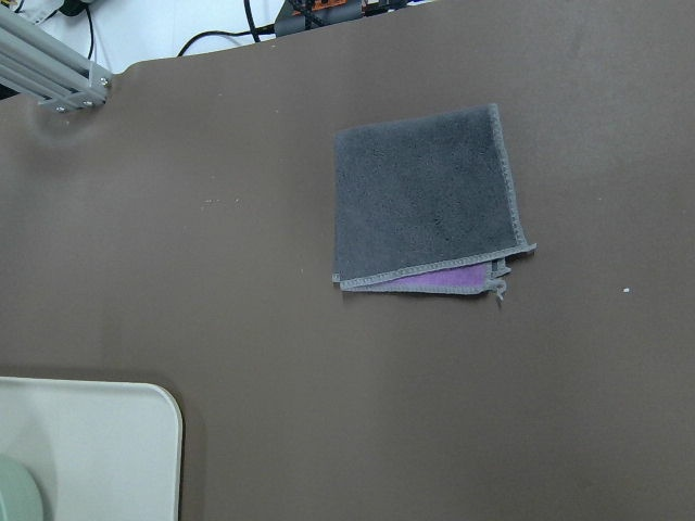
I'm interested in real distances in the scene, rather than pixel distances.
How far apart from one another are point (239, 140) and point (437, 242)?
19.1 centimetres

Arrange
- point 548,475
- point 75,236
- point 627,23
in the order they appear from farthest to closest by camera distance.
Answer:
point 75,236, point 627,23, point 548,475

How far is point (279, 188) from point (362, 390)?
170mm

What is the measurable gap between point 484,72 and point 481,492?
0.943 feet

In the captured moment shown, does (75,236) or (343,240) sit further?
(75,236)

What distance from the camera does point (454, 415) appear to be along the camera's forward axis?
1.100 feet

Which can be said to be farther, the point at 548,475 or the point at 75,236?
the point at 75,236

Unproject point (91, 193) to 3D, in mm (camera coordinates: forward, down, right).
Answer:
(467, -61, -239)

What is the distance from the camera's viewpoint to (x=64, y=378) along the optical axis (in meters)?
0.448

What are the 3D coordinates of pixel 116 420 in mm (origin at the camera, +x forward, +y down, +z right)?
(421, 136, -195)

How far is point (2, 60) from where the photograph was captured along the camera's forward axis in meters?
0.394

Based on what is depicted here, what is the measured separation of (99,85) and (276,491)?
0.384 meters

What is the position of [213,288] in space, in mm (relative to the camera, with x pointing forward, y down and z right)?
(410, 24, -111)

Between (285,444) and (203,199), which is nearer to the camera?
(285,444)

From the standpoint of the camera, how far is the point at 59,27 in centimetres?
67.2

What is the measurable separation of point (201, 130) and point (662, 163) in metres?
0.351

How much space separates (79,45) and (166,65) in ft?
0.967

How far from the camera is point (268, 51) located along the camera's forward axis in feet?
1.392

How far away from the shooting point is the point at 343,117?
1.288 ft

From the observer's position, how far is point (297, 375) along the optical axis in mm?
376

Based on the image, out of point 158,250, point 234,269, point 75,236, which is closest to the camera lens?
point 234,269

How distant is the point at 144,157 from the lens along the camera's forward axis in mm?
452

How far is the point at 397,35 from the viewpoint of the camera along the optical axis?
15.23 inches
